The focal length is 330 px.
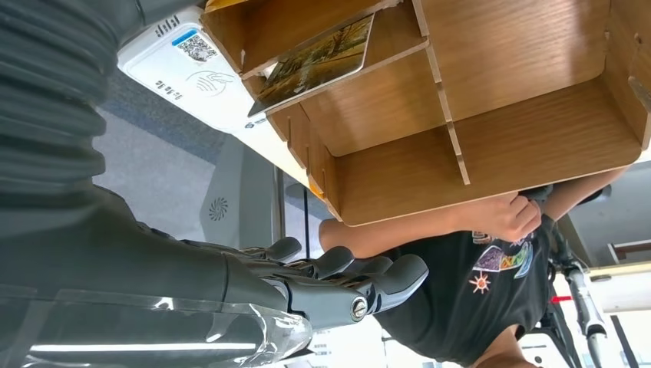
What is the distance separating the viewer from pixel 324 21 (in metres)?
0.141

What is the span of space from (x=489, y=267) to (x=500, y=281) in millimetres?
41

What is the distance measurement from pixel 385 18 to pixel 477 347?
0.633 m

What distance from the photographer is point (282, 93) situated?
0.119 m

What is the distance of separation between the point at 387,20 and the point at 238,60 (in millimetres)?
72

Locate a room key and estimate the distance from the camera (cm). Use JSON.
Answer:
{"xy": [315, 62], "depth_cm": 12.4}

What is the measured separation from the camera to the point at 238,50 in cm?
15.8

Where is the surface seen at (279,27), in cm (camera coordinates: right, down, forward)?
(-2.1, -7.5, 15.4)

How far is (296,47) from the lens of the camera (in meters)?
0.145

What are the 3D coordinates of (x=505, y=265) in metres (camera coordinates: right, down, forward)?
(0.342, 0.146, 0.620)

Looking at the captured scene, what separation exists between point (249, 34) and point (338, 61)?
0.242ft

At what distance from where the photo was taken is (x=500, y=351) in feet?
1.985

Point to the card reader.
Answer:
[192,77]

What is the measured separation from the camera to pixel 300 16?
0.491 ft

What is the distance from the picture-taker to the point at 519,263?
0.637 meters

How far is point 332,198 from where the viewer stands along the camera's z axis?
0.225 metres
